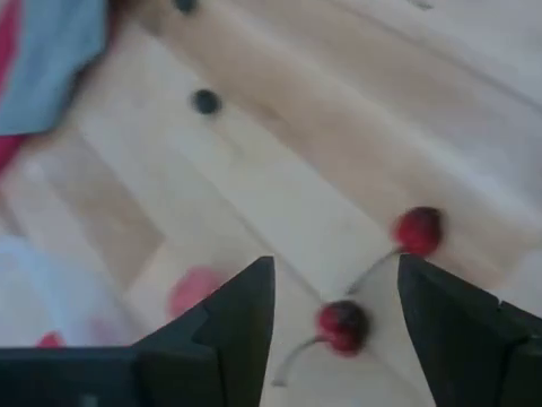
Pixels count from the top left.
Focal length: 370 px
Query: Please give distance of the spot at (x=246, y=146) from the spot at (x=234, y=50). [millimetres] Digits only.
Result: 62
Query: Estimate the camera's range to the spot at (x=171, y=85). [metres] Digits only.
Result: 0.243
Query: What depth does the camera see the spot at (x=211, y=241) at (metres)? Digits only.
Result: 0.208
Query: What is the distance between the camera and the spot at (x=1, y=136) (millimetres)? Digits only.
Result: 307
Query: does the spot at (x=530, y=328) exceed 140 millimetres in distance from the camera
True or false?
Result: False.
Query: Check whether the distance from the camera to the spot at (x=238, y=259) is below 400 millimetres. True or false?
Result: True.
